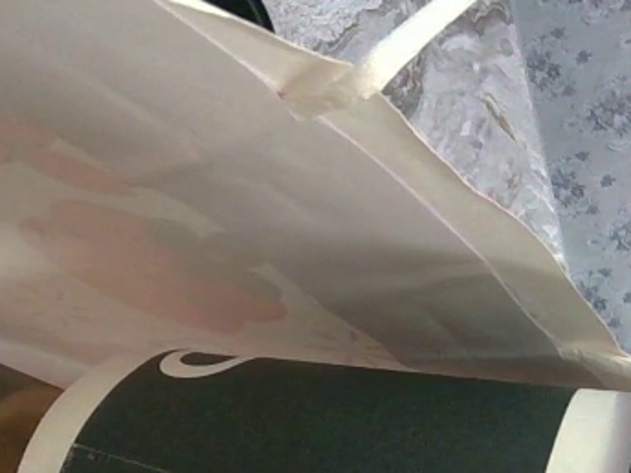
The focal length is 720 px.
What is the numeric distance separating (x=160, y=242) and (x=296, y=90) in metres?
0.06

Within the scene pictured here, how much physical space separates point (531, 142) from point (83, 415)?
1.832ft

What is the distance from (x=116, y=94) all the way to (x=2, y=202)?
2.30 inches

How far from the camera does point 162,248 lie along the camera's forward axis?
138mm

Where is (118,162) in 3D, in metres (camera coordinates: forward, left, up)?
(0.111, 0.030, 0.011)

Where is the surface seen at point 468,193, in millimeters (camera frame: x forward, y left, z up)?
(102, -21, 6)

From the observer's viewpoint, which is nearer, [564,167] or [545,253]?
[545,253]

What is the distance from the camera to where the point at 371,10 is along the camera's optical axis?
1.637ft

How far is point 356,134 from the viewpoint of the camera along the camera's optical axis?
0.09 meters

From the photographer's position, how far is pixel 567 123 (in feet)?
2.30

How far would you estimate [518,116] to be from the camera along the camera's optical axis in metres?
0.62

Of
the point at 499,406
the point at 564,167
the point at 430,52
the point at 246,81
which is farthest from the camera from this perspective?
the point at 564,167

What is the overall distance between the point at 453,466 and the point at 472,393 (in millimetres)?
17

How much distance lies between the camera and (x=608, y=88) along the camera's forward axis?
669 millimetres

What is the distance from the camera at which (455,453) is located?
0.324 feet

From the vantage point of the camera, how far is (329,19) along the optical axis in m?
0.47

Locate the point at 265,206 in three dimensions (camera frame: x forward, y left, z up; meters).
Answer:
(0.114, 0.008, 0.005)

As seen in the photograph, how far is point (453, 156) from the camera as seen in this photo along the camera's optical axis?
0.55 m

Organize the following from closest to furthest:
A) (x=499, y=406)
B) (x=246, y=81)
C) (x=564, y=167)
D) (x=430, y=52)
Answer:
(x=246, y=81)
(x=499, y=406)
(x=430, y=52)
(x=564, y=167)

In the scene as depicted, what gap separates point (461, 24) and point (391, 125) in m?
0.51

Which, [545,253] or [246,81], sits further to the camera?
[545,253]

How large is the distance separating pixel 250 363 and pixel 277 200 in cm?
3.5

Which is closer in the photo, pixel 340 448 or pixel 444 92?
pixel 340 448
